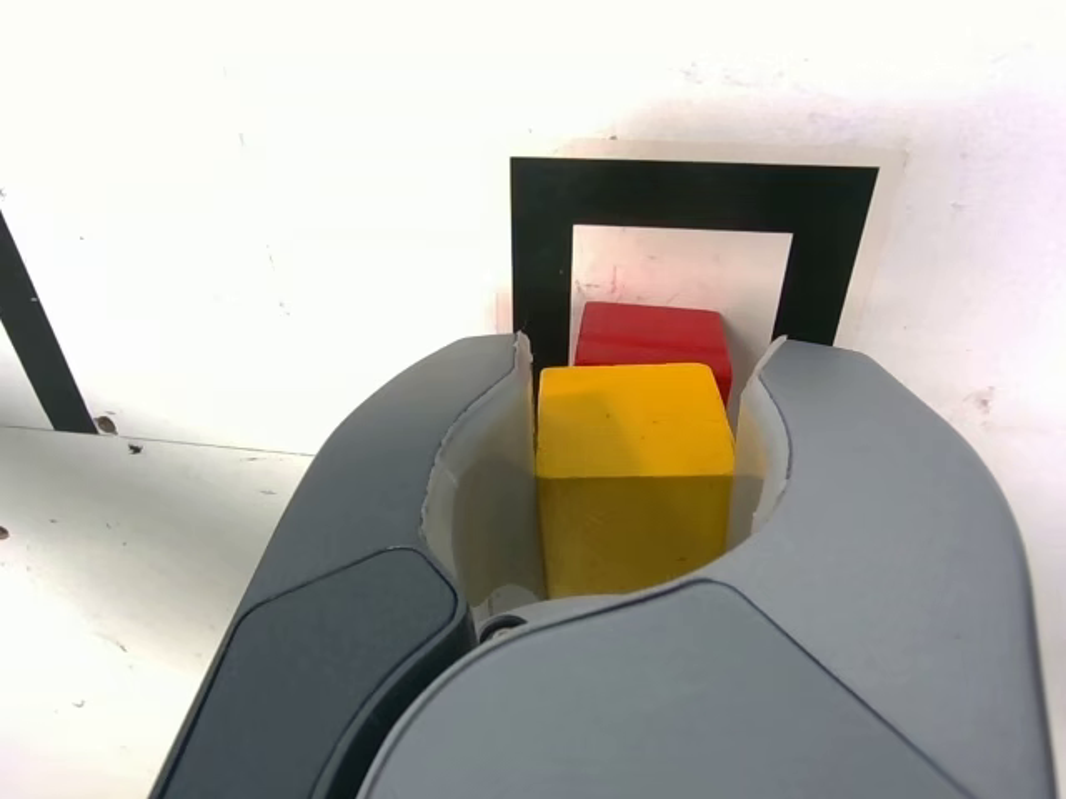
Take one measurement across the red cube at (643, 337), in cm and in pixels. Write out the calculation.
True size: about 4.3 cm
Edges: (581, 321), (730, 360)
Size in pixels = sqrt((730 - 581)^2 + (360 - 321)^2) = 154 px
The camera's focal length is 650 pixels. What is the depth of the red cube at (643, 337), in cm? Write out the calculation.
Depth = focal length * true size / size in pixels = 650 * 4.3 / 154 = 18.1 cm
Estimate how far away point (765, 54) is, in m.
0.158
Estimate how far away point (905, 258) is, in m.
0.178
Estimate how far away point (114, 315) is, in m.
0.227
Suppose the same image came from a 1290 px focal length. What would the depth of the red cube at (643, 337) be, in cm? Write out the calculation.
Depth = focal length * true size / size in pixels = 1290 * 4.3 / 154 = 36.0 cm
